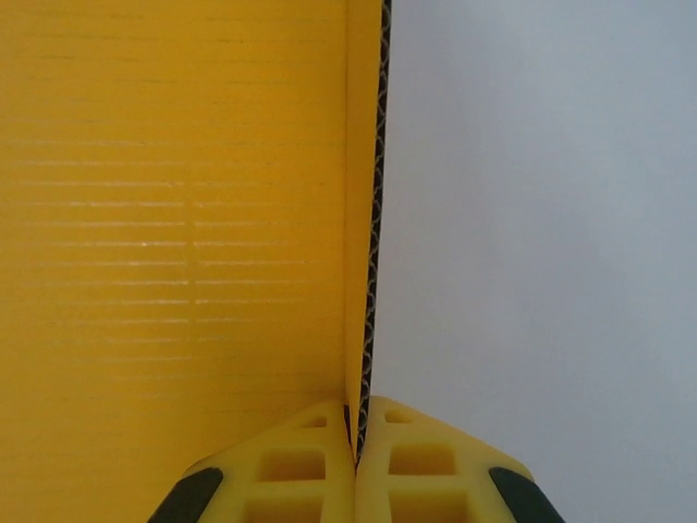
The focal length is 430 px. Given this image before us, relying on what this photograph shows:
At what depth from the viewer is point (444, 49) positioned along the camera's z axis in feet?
0.505

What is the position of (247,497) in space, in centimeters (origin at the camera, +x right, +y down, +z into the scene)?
(-1.4, 3.2, 5.8)

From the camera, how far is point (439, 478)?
0.061m

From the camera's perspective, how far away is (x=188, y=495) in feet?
0.188

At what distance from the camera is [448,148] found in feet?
0.505

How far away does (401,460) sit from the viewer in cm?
7.1

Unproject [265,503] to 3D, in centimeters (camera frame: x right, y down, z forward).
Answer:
(-1.2, 3.4, 5.8)

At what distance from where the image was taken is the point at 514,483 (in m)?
0.059

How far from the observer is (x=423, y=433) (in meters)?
0.074

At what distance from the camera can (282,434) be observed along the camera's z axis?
7.5 centimetres

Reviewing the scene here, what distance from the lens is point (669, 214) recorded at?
18.4cm

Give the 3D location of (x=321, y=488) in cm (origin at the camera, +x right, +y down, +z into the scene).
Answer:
(-0.4, 3.2, 5.9)
